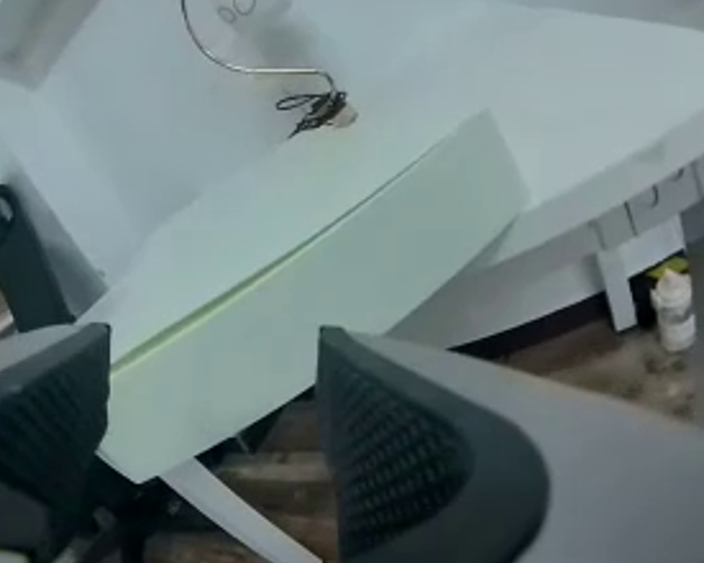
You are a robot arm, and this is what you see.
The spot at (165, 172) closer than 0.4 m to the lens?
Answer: No
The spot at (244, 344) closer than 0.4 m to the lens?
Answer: Yes
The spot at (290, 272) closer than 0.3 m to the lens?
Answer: Yes
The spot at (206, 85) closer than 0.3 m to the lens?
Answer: No
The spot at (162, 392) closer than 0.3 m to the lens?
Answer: Yes
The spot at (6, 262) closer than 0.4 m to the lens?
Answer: No
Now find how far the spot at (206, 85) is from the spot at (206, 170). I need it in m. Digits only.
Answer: 0.223
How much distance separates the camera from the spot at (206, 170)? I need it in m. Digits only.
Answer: 0.889
